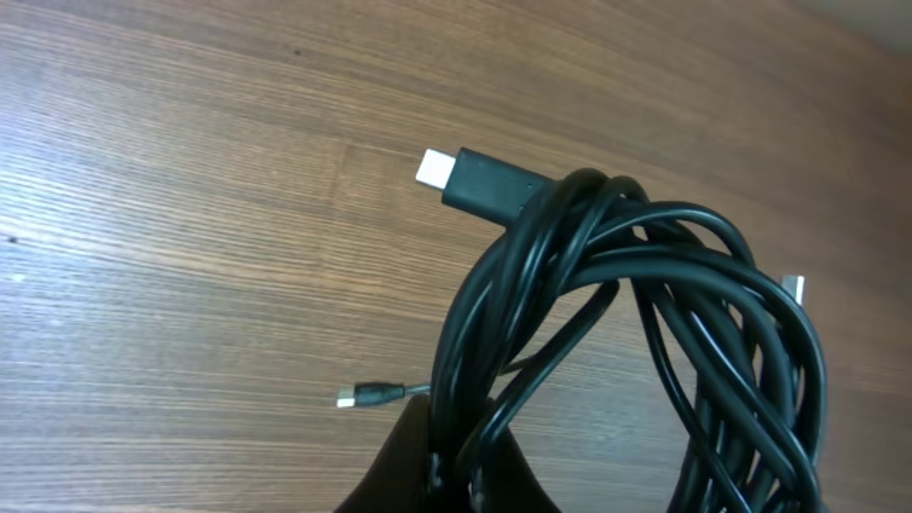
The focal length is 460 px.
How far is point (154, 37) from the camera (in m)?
0.270
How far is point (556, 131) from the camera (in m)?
0.355
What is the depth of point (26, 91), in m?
0.245
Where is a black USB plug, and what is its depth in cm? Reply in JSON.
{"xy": [489, 187], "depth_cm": 9.6}
